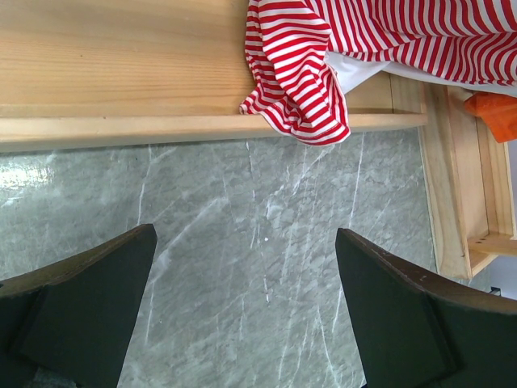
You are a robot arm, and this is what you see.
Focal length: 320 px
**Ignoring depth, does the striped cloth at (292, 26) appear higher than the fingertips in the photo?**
yes

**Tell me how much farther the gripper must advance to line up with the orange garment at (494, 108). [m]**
0.214 metres

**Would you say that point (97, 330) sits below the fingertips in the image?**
yes

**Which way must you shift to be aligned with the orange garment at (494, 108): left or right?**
right

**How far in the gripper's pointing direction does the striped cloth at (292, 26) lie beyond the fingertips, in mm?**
207 millimetres

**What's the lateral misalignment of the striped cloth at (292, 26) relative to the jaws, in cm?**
3.3 centimetres to the right

